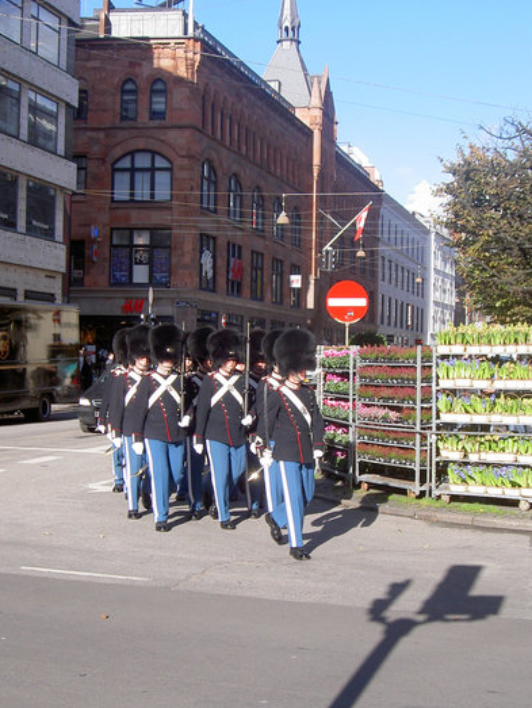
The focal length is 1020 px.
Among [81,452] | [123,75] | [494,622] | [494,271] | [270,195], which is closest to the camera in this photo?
[494,622]

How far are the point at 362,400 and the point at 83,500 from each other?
3.92m

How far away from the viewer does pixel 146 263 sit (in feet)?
158

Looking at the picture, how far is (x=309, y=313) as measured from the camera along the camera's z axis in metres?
66.6

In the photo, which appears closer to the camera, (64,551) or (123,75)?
(64,551)

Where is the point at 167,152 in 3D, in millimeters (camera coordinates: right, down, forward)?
(-4638, -9445, 48015)

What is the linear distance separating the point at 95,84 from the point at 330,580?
4322cm

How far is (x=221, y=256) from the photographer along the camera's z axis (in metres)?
51.6

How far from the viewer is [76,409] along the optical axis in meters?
34.7

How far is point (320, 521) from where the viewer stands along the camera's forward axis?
462 inches

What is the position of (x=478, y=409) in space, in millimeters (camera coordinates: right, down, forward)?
(2541, 666, 12262)

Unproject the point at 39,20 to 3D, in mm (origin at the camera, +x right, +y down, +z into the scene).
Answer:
(-8597, -12648, 38962)

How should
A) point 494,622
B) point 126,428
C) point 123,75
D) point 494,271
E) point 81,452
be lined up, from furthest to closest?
point 123,75
point 494,271
point 81,452
point 126,428
point 494,622

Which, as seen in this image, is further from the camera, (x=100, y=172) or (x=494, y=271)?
(x=100, y=172)

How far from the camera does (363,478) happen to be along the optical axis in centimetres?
1365

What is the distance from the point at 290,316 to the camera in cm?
6316

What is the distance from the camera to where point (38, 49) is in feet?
128

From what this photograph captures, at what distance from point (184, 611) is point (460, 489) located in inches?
234

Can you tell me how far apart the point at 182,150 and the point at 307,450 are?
130ft

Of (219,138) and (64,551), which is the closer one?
(64,551)

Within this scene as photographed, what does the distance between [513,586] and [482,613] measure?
1.08 meters

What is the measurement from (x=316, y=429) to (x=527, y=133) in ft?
59.7

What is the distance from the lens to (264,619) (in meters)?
7.06
